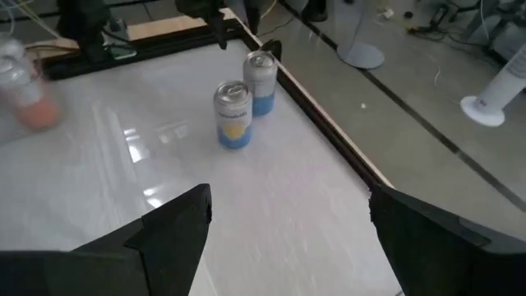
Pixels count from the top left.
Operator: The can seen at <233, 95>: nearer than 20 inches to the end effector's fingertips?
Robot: Yes.
